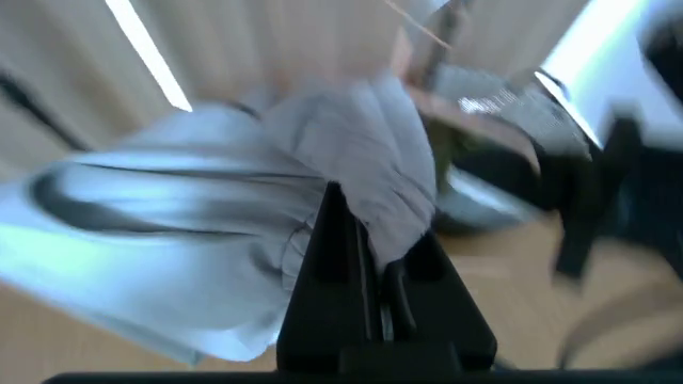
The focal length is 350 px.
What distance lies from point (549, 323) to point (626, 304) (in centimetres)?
29.2

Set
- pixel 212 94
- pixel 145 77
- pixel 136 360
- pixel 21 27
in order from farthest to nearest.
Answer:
pixel 136 360
pixel 212 94
pixel 145 77
pixel 21 27

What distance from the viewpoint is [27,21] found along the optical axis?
60.0 centimetres

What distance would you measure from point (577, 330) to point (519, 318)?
0.197 m

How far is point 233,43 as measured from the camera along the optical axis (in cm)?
77.1

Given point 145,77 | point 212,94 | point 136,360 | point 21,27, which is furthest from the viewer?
point 136,360

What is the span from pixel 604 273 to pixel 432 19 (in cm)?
106.2

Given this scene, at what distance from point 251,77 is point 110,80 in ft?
0.998

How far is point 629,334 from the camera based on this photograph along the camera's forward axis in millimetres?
1133

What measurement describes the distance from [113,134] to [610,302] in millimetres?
1619

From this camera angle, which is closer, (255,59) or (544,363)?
(255,59)

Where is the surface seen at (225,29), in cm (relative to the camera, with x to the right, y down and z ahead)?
(-23.4, -33.3, 73.1)

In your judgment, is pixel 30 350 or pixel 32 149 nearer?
pixel 32 149

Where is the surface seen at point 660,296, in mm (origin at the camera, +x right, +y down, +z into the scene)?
(1114, 377, 1186)

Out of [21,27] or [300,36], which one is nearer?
[21,27]

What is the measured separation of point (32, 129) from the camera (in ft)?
2.561

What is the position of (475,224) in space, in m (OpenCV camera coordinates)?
(0.429, 0.114, 1.079)

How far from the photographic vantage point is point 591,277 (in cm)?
120.0

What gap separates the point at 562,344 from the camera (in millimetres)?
1120

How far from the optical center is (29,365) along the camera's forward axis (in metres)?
1.063

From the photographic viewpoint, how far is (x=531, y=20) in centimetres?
111.1

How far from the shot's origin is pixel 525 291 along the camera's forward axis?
1180 millimetres

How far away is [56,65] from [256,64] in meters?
0.392
